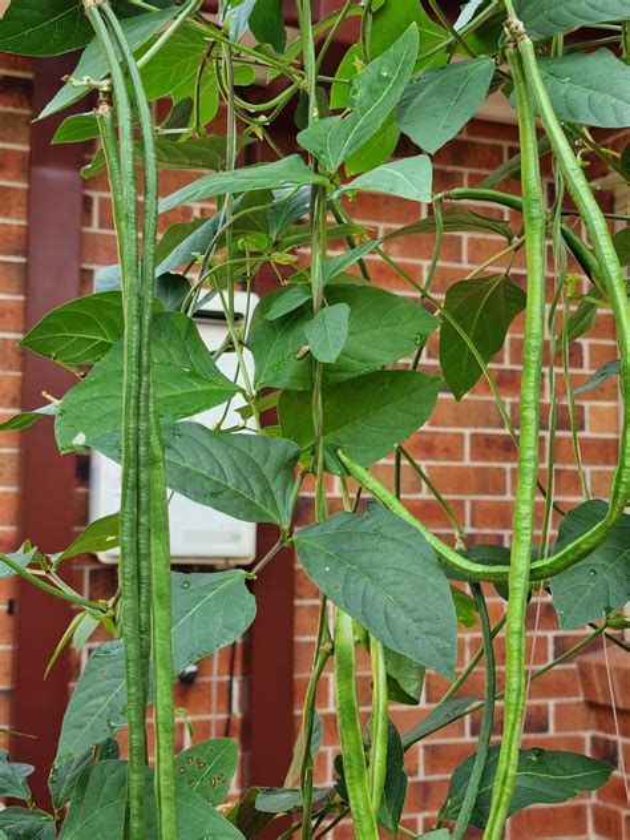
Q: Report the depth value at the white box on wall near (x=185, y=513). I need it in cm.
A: 341.5
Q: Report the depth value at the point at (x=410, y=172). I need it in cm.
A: 84.8
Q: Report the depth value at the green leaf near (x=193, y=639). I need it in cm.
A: 89.0
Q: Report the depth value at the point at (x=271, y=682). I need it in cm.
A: 358.6
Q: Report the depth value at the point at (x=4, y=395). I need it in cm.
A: 349.0
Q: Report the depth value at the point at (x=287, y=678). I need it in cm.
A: 359.8
